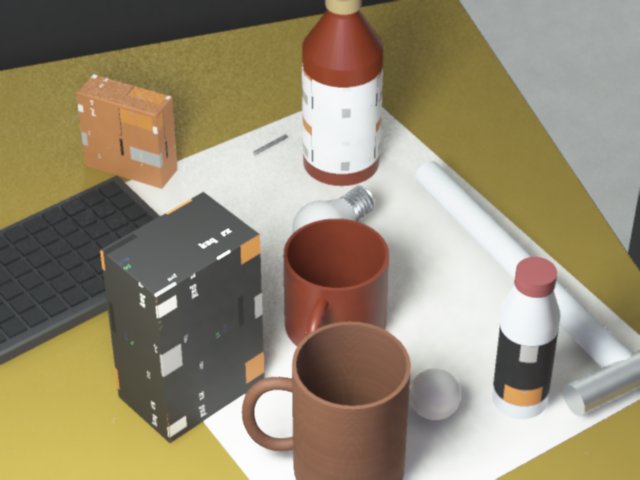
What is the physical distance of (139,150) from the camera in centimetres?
140.3

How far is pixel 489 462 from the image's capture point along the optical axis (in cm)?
119.3

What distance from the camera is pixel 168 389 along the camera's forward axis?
116.7 centimetres

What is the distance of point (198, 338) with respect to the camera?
1160mm

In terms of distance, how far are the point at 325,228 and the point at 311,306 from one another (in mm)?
77

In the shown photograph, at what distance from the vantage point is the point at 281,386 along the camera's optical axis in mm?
1122

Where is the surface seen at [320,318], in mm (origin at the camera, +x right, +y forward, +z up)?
(0, 1213, -60)

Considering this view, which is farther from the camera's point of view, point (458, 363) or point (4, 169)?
point (4, 169)

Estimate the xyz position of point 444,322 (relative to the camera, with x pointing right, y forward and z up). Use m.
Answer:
(0.102, 1.301, -0.067)

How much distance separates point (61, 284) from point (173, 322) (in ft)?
0.693

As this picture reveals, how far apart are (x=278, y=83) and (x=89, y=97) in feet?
0.736

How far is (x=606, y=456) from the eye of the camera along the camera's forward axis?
1.200 metres

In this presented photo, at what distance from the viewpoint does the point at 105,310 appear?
51.43 inches

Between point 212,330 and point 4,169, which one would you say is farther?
point 4,169

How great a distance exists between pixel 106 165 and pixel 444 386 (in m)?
0.410

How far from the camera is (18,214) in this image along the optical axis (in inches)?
55.11

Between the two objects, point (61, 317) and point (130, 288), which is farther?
point (61, 317)
